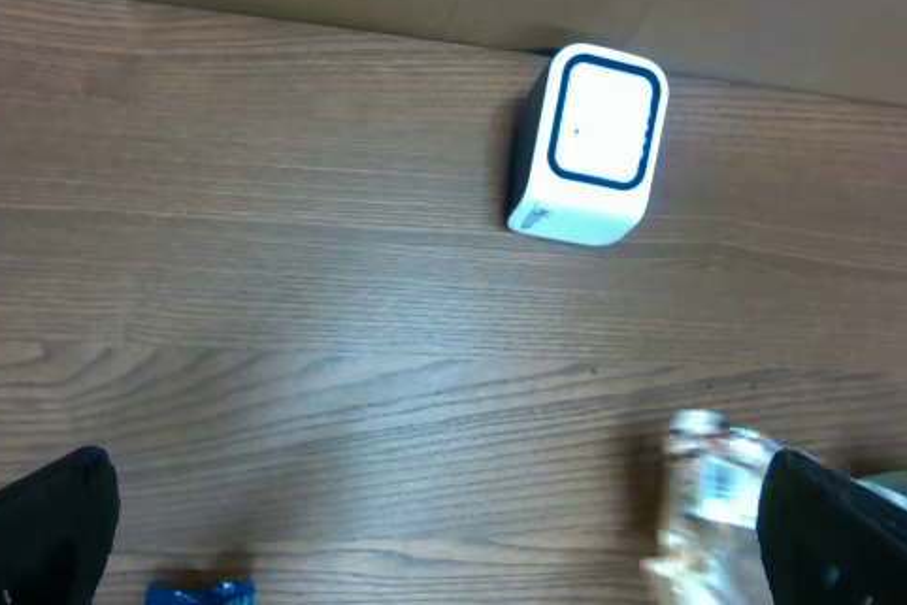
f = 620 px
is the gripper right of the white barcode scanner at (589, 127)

no

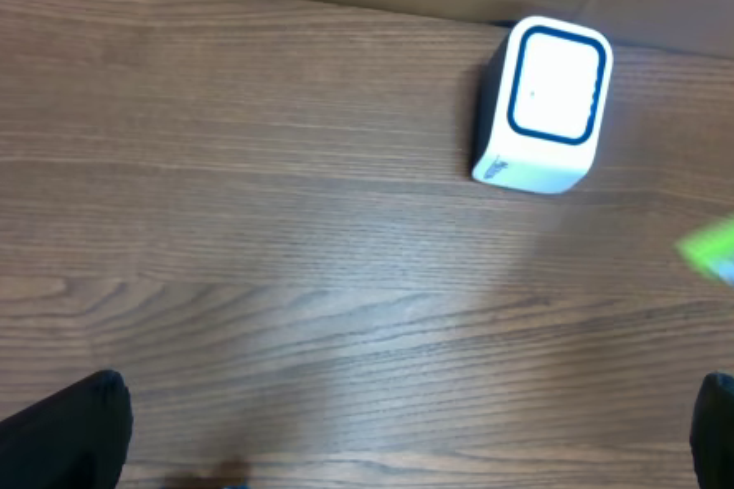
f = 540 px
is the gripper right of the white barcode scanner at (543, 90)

no

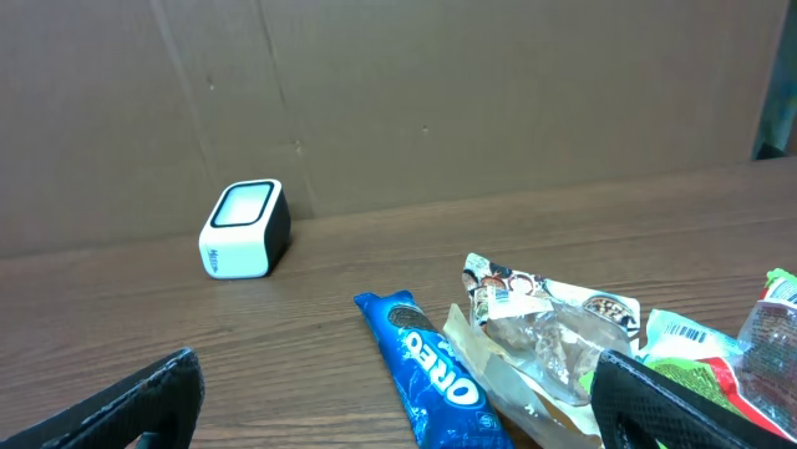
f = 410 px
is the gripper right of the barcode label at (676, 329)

no

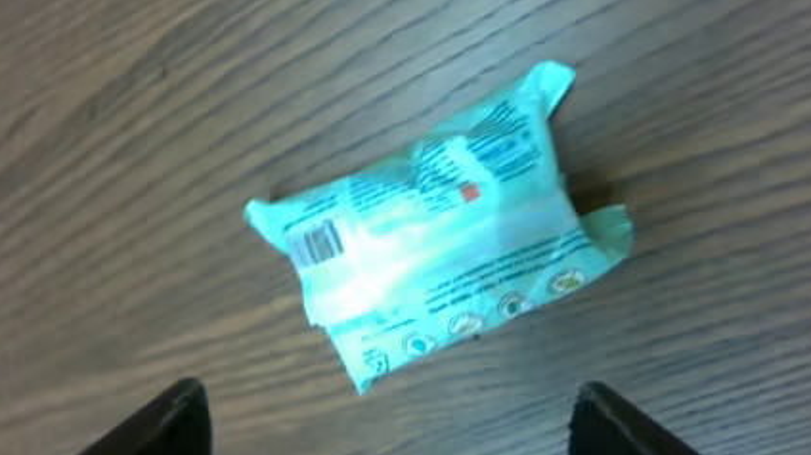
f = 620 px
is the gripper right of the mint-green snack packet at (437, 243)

no

